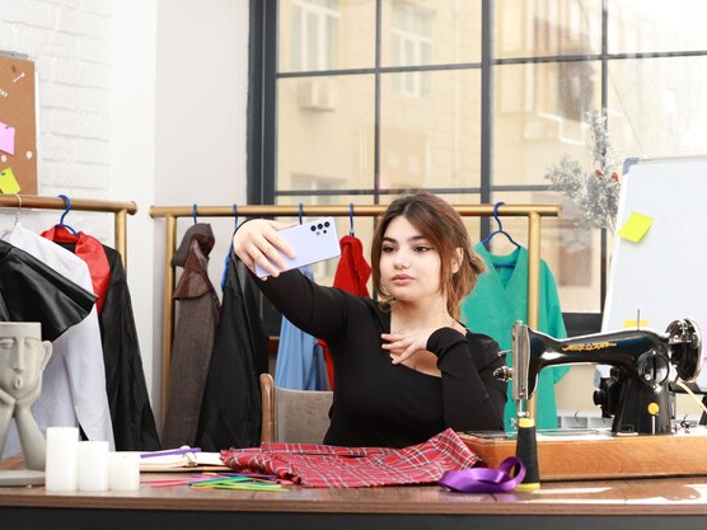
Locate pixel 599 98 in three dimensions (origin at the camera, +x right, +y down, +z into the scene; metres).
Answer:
(0.87, -0.59, 4.43)

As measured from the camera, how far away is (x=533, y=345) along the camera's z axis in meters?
2.35

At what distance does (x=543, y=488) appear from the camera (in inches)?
82.2

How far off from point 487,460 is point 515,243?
1.98 m

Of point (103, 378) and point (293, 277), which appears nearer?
point (293, 277)

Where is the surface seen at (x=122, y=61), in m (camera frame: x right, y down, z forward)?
(-0.79, -0.70, 4.29)

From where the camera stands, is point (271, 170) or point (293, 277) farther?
point (271, 170)

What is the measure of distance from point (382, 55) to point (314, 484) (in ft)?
9.56

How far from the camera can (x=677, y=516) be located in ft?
6.29

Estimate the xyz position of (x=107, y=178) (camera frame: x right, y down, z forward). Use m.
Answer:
(-0.84, -0.29, 4.26)

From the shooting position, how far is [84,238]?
3.81 m

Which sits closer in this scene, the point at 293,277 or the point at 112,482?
the point at 112,482

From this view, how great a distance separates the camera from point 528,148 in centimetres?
450

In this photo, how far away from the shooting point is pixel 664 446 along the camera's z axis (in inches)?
89.3

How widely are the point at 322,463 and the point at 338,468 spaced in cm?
5

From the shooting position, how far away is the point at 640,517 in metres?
1.91

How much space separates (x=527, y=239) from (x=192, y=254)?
119 cm

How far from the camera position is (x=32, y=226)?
13.1 feet

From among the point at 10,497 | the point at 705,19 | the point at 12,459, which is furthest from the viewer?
the point at 705,19

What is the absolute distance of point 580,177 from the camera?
4.35m

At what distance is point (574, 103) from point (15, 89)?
6.29ft

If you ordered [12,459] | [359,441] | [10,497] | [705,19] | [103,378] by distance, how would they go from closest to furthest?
[10,497] → [12,459] → [359,441] → [103,378] → [705,19]

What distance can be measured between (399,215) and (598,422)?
65.7 inches
